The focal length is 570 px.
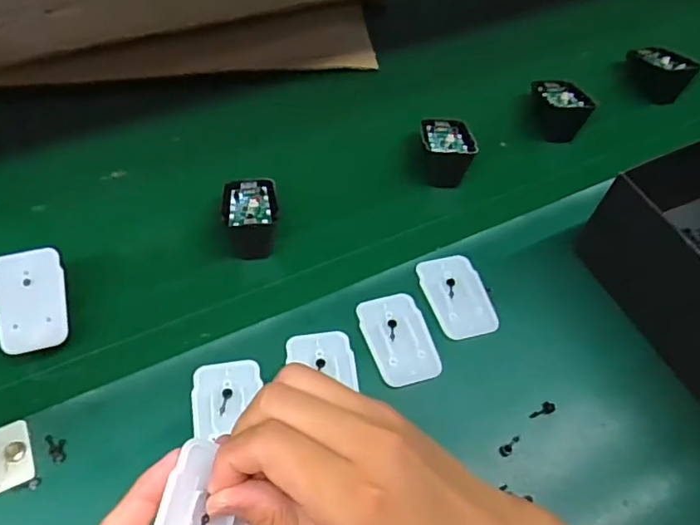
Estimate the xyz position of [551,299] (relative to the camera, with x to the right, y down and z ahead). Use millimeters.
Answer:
(149, 27, 423)

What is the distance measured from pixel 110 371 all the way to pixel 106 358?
0.012 meters

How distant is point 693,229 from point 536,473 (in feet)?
0.884

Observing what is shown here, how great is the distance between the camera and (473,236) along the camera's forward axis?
467 millimetres

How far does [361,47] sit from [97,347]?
416 millimetres

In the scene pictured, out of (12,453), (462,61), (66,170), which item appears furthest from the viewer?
(462,61)

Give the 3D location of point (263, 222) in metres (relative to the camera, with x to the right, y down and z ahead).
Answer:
(-0.066, -0.031, 0.429)

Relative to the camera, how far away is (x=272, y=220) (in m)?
0.432

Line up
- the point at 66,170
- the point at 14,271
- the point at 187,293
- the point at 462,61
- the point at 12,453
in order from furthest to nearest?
the point at 462,61 → the point at 66,170 → the point at 187,293 → the point at 14,271 → the point at 12,453

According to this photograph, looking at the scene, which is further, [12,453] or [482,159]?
[482,159]

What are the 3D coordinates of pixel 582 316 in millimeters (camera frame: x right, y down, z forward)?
(171, 39, 422)

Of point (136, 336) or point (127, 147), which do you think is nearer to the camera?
point (136, 336)

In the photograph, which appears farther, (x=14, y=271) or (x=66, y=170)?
(x=66, y=170)

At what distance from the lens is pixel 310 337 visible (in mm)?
397

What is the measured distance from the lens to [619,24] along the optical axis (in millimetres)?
823

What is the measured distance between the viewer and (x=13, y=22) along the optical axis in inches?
22.63

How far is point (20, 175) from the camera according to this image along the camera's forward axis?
0.477 metres

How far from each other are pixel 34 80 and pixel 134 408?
0.365m

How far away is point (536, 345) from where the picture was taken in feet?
1.330

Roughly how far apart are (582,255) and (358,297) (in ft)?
0.568

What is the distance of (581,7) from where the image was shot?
34.17 inches

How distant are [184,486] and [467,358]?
8.66 inches

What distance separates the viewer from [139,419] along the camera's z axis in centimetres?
35.6
